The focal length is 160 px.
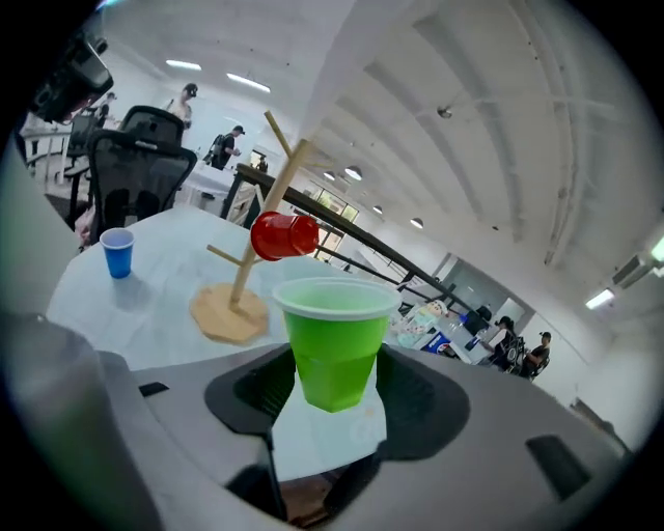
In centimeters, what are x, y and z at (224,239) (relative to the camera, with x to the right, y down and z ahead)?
(-41.5, -10.6, 50.3)

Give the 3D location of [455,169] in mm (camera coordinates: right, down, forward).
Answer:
(3187, -2636, 3201)

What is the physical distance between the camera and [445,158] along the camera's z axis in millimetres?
3081

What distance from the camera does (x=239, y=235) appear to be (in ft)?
1.933

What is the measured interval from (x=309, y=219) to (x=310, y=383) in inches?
6.46

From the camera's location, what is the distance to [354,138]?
4.038 meters

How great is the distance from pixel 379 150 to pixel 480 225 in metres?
4.207

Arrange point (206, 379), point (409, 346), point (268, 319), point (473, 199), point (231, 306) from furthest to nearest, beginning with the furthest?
point (473, 199) > point (409, 346) > point (268, 319) > point (231, 306) > point (206, 379)

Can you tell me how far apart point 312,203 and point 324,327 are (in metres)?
0.916

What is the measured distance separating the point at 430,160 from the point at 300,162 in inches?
200.20

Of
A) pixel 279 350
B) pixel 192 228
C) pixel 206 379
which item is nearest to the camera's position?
pixel 206 379

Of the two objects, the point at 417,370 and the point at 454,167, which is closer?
the point at 417,370

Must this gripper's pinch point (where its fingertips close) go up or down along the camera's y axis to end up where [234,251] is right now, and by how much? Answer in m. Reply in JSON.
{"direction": "up", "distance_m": 0.109}

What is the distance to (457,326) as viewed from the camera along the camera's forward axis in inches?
18.16

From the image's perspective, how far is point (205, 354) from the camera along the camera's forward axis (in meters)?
0.191

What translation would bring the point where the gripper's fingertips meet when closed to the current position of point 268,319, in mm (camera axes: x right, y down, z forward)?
(-150, 67, 225)

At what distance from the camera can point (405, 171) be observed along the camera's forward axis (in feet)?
15.029

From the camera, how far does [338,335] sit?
68 mm

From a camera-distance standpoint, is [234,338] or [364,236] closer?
[234,338]

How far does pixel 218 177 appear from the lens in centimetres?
133.6

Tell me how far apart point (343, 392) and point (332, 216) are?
3.145 feet

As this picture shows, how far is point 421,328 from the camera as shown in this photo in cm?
50.6

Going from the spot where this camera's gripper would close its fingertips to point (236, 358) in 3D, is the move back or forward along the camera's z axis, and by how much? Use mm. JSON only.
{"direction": "back", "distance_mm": 44}

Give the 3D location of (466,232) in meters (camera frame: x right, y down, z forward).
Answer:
(4.550, -1.230, 4.547)

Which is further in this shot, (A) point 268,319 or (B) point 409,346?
(B) point 409,346

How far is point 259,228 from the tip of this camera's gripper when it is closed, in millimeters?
168

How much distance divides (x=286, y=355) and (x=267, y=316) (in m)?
0.289
